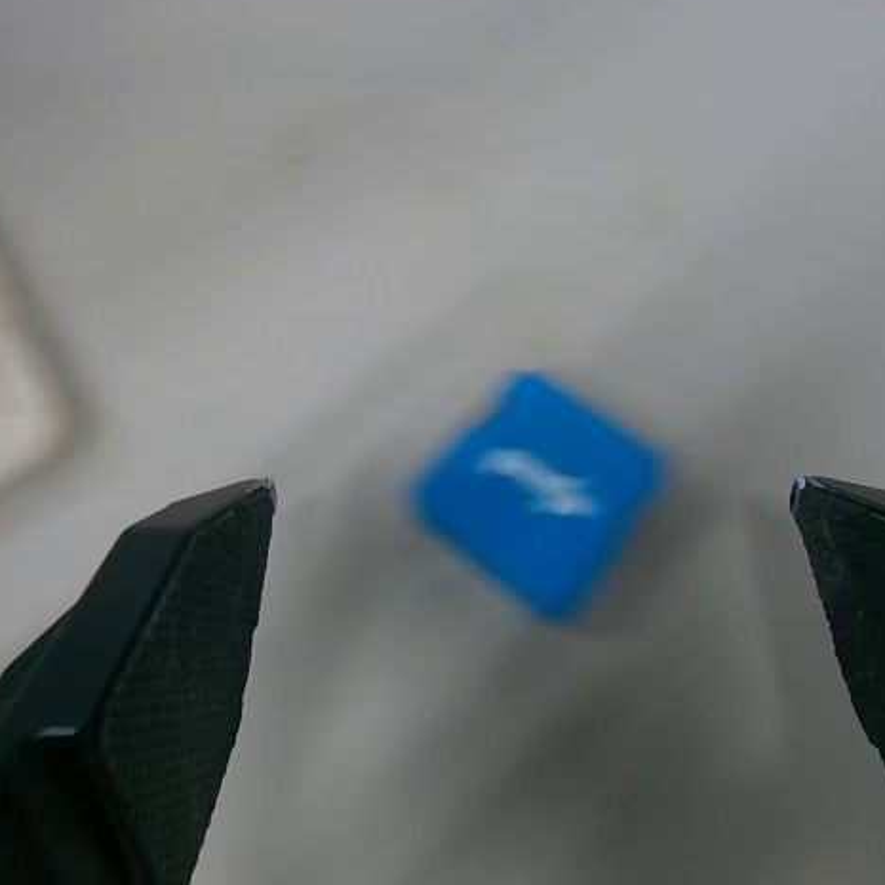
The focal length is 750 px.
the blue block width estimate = 3 centimeters
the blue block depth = 12 centimeters
